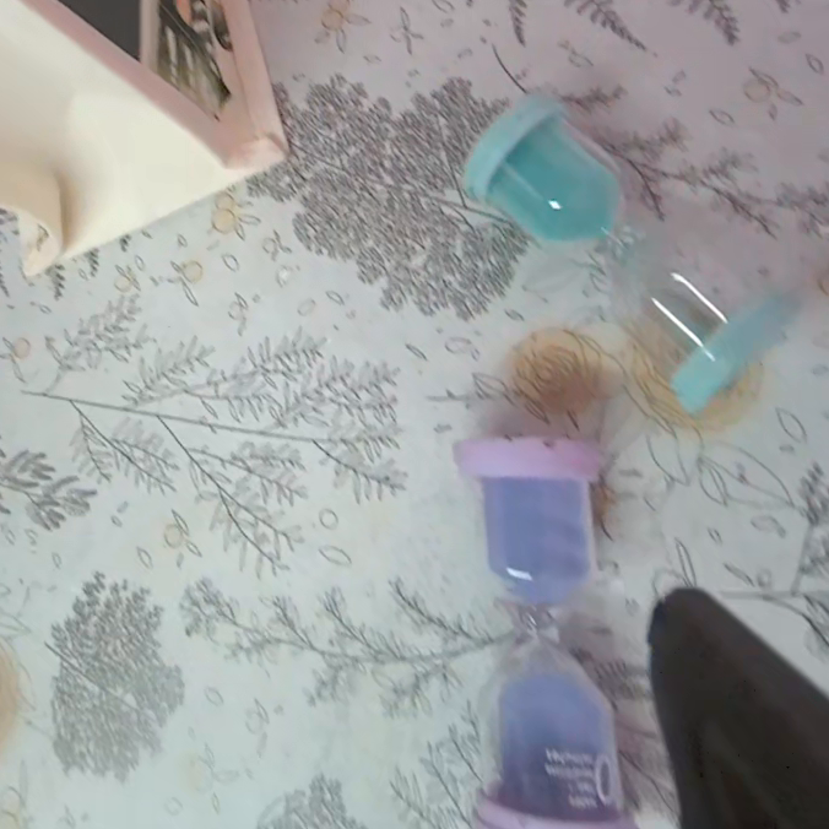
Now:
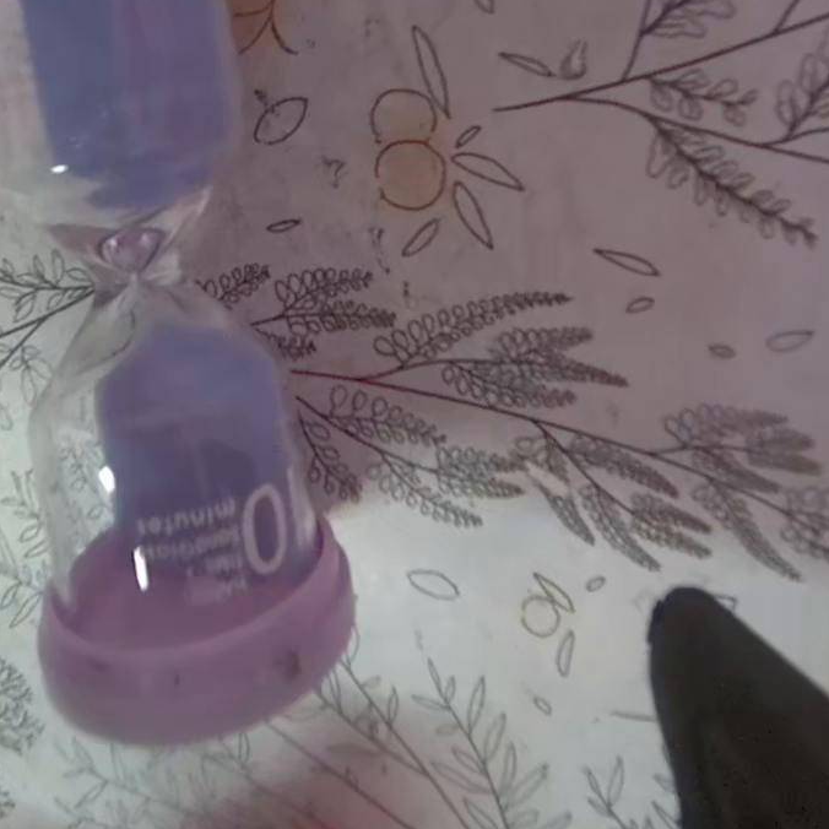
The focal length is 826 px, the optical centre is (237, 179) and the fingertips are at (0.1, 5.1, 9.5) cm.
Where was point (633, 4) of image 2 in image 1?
[794, 555]
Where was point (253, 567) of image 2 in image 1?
[598, 795]
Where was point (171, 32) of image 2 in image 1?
[569, 525]
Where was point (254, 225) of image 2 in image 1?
[585, 627]
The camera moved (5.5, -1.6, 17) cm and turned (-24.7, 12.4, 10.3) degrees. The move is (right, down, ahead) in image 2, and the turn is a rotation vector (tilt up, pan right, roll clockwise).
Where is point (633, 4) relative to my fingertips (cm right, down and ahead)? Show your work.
In image 1: (794, 555)
Lens distortion: small, but non-square pixels can throw off triangulation
Depth by eye ≈ 11.8 cm
Right of the camera ≈ 5.7 cm
Down from the camera ≈ -2.3 cm
From the fingertips = (right, down, depth) - fingertips = (5.7, -2.3, 11.8) - (0.1, 5.1, 9.5) = (5.6, -7.4, 2.3) cm
Is that point where the fingertips would close? no
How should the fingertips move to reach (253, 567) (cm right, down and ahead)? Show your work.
In image 1: (598, 795)
Lens distortion: small, but non-square pixels can throw off triangulation
Depth by eye ≈ 10.2 cm
Right of the camera ≈ 0.2 cm
Down from the camera ≈ 4.5 cm
From the fingertips = (right, down, depth) - fingertips = (0.2, 4.5, 10.2) - (0.1, 5.1, 9.5) = (0.1, -0.6, 0.7) cm
Is that point where the fingertips would close? maybe
